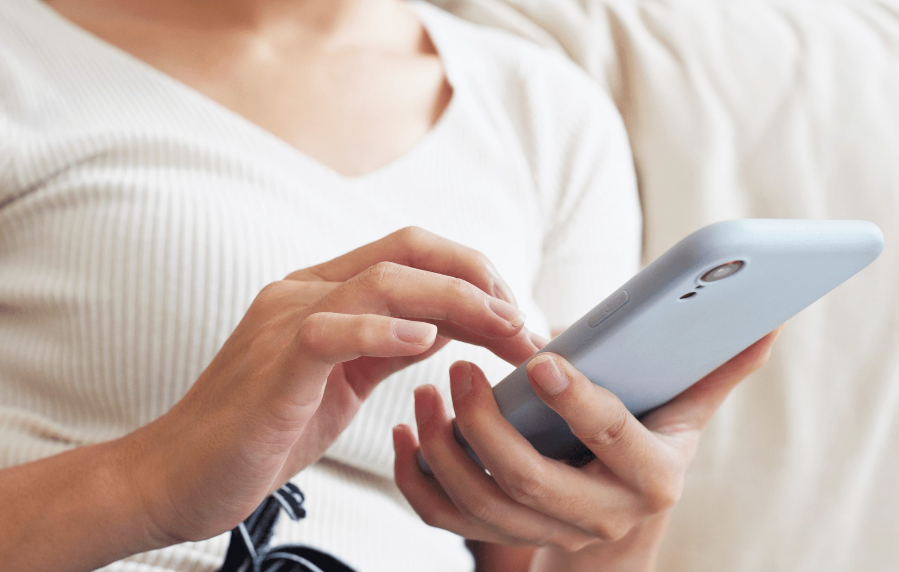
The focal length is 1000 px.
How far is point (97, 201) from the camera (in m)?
0.444
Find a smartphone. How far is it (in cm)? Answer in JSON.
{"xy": [692, 316], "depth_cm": 30.7}
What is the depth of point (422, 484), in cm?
40.4
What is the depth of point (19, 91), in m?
0.456
